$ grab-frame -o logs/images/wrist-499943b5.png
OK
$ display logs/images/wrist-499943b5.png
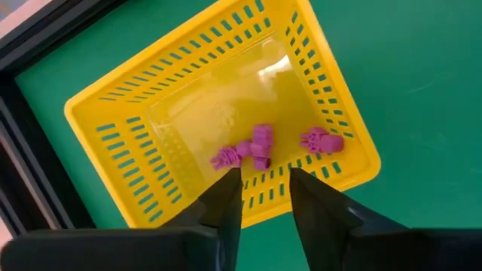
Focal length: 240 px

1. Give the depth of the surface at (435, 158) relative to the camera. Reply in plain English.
Seen from the camera, the surface at (435, 158) lies at a depth of 6.4 inches.
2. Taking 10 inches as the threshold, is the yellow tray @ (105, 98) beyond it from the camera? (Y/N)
N
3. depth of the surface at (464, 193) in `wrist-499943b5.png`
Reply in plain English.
The surface at (464, 193) in `wrist-499943b5.png` lies at roughly 6.4 inches from the camera.
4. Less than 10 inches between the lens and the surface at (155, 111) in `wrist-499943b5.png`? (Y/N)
Y
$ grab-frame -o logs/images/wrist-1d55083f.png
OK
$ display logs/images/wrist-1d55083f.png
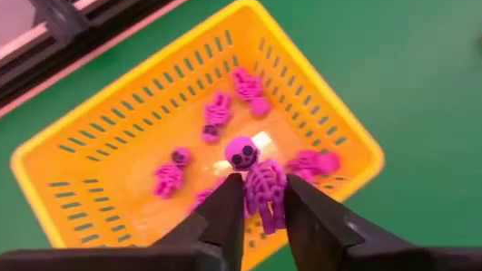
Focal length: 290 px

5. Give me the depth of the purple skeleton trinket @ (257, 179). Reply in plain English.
The distance from the camera to the purple skeleton trinket @ (257, 179) comes out to 4.0 inches.
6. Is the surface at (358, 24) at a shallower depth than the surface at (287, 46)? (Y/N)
N
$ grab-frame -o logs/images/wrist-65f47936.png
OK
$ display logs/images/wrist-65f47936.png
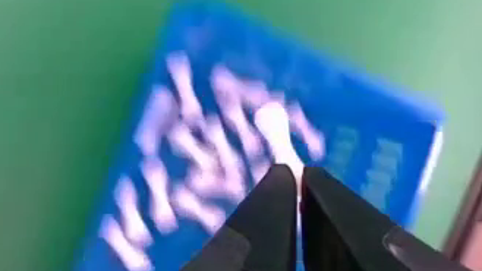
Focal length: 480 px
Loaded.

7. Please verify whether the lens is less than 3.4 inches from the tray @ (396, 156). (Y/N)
N
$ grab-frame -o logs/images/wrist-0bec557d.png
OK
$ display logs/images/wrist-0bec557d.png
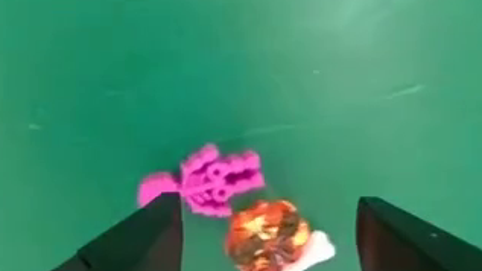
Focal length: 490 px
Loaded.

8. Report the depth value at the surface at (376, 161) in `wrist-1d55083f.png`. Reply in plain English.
The z-distance from the camera to the surface at (376, 161) in `wrist-1d55083f.png` is 5.5 inches.
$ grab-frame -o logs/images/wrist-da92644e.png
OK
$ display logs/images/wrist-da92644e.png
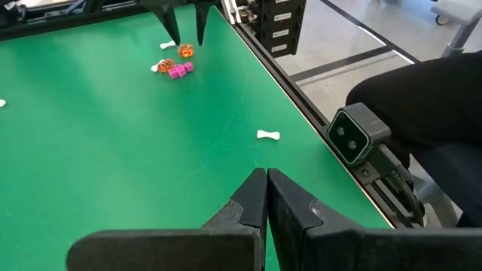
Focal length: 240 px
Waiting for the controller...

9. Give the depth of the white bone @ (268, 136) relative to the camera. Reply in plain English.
The depth of the white bone @ (268, 136) is 10.9 inches.
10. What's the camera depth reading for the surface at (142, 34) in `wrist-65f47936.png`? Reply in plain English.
The surface at (142, 34) in `wrist-65f47936.png` appears at a camera distance of 6.5 inches.
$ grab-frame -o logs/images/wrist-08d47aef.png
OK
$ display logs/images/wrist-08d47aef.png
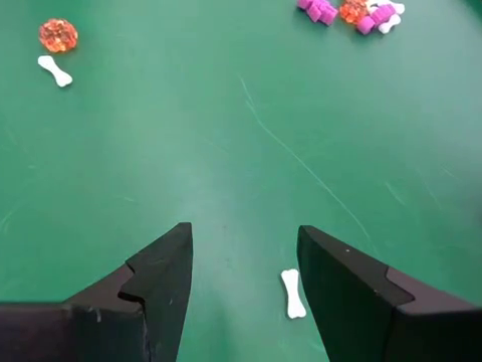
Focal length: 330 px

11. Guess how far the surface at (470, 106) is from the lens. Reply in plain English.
The surface at (470, 106) has a depth from the camera of 11.1 inches.
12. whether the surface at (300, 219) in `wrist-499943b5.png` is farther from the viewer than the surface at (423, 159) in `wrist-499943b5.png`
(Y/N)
N
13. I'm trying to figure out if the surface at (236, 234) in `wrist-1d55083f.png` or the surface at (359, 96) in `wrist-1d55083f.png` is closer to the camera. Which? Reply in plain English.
Out of the surface at (236, 234) in `wrist-1d55083f.png` and the surface at (359, 96) in `wrist-1d55083f.png`, closest to the camera is the surface at (236, 234) in `wrist-1d55083f.png`.
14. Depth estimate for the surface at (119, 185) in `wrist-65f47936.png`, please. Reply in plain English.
From the lens, the surface at (119, 185) in `wrist-65f47936.png` is about 6.9 inches away.
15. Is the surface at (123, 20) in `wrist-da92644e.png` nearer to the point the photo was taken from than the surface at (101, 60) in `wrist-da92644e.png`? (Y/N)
N
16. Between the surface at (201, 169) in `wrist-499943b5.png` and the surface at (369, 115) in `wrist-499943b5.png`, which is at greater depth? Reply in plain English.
In terms of distance to the camera, between the surface at (201, 169) in `wrist-499943b5.png` and the surface at (369, 115) in `wrist-499943b5.png` the larger belongs to the surface at (201, 169) in `wrist-499943b5.png`.
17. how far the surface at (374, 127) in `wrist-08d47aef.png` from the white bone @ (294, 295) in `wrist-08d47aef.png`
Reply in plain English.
Between the surface at (374, 127) in `wrist-08d47aef.png` and the white bone @ (294, 295) in `wrist-08d47aef.png`, the distance is 5.5 inches.
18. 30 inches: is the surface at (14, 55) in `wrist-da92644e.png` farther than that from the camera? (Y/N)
N
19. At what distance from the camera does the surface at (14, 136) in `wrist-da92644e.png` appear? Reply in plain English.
The camera is separated from the surface at (14, 136) in `wrist-da92644e.png` by 10.9 inches.
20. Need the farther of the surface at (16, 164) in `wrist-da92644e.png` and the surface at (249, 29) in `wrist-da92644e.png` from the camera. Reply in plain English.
For the surface at (16, 164) in `wrist-da92644e.png` versus the surface at (249, 29) in `wrist-da92644e.png`, the deeper object is the surface at (249, 29) in `wrist-da92644e.png`.
